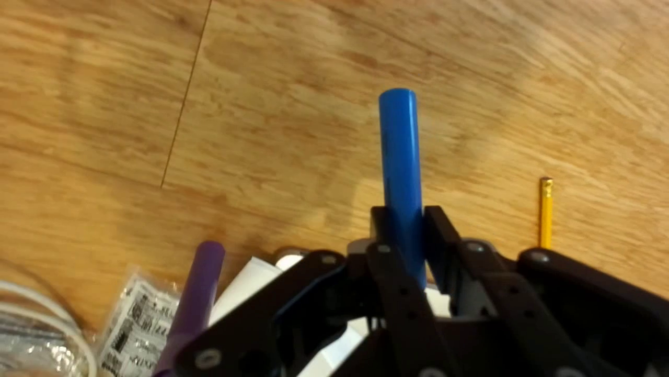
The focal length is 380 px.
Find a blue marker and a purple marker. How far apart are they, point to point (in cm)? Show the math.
Blue marker: at (399, 142), depth ≈ 16.9 cm
Purple marker: at (195, 298), depth ≈ 20.3 cm
Gap in the image plane ≈ 12.9 cm
Depth gap = 20.3 - 16.9 = 3.4 cm
Distance = √(gap in the image plane² + depth gap²) = √(12.9² + 3.4²) = 13.3 cm
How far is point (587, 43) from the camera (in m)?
0.260
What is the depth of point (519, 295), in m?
0.096
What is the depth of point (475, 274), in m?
0.111
